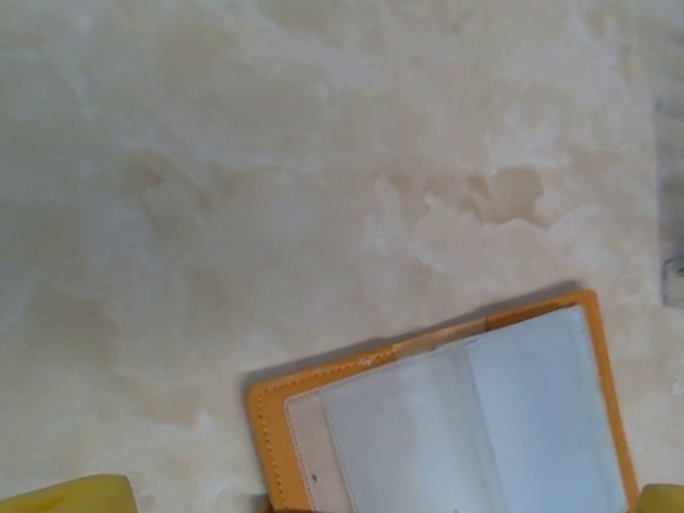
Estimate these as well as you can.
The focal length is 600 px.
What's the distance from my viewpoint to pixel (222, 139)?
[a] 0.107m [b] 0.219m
[b] 0.219m
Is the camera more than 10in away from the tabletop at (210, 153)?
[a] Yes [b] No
[b] No
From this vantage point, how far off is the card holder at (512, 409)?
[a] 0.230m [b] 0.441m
[a] 0.230m
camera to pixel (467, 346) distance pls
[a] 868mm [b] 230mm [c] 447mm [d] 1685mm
[b] 230mm
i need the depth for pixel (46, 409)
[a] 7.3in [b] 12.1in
[a] 7.3in
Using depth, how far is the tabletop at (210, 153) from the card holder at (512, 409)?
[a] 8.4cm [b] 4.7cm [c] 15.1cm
[c] 15.1cm
